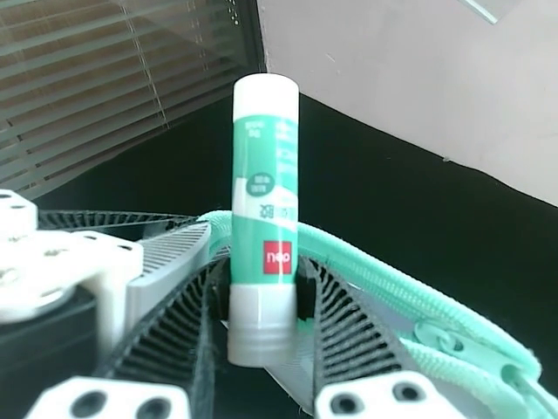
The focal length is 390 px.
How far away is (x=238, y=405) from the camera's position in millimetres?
339

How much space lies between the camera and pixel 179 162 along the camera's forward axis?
0.603 metres

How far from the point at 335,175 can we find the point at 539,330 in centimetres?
30.0

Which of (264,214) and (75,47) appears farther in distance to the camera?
(75,47)

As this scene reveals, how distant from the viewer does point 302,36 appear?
65.2cm

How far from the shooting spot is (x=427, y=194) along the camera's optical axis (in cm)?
52.3

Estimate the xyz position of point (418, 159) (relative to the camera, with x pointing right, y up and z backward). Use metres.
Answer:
(0.187, 0.072, -0.566)

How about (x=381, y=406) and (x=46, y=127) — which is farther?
(x=46, y=127)

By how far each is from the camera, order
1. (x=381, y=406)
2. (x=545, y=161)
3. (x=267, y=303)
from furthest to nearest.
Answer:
(x=545, y=161) → (x=267, y=303) → (x=381, y=406)

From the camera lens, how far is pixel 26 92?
1.650 feet

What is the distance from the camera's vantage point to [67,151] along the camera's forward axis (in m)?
0.580

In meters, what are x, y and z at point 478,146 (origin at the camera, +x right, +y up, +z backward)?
(0.245, 0.082, -0.512)

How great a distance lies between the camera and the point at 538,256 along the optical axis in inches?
17.41

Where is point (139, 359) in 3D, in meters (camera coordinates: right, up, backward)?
(-0.033, -0.032, -0.086)

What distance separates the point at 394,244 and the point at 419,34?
26.3 cm

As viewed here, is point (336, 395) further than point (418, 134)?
No

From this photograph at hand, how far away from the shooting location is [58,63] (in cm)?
51.4

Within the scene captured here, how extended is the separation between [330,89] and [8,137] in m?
0.482

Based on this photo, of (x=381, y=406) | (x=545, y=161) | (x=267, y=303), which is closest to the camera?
(x=381, y=406)

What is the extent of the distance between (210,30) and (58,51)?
0.244m

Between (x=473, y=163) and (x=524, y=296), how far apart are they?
0.197m

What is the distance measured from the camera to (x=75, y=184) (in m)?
0.589

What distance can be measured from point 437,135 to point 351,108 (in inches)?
6.43
